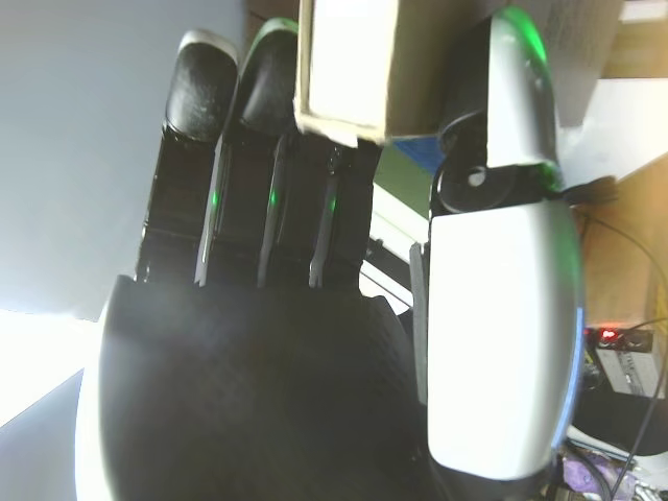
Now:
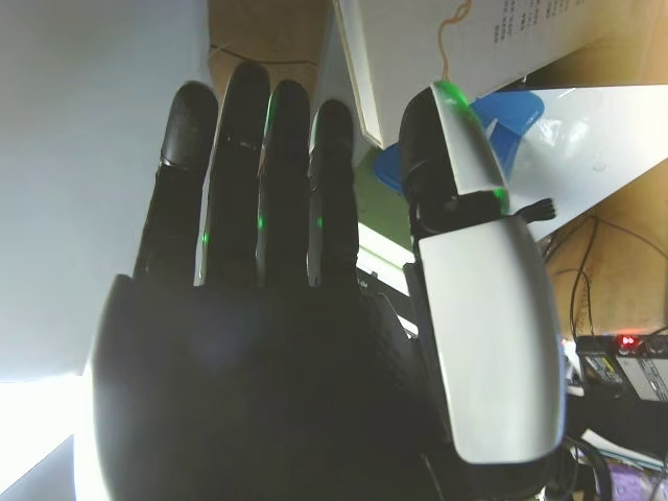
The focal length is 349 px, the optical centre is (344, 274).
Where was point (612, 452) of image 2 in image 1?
[583, 442]
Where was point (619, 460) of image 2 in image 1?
[589, 450]
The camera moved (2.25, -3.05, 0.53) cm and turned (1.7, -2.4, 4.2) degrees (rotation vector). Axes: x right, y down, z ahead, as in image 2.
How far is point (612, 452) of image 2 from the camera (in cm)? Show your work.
In image 1: (583, 442)
Lens distortion: too large to triangulate
Estimated depth ≈ 87.5 cm
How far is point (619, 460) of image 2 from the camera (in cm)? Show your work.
In image 1: (589, 450)
Lens distortion: too large to triangulate
Estimated depth ≈ 88.1 cm
